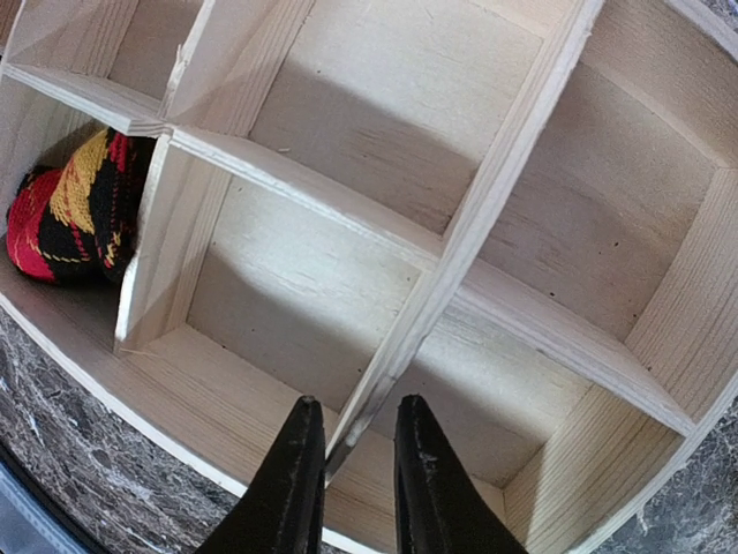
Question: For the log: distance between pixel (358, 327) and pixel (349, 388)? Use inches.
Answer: 1 inch

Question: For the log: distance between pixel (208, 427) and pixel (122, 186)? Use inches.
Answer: 3 inches

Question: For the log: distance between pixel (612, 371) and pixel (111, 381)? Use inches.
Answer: 5 inches

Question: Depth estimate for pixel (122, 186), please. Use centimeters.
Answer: 9 centimeters

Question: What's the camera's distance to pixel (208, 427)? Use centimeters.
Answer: 11 centimeters

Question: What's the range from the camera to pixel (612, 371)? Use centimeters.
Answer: 8 centimeters

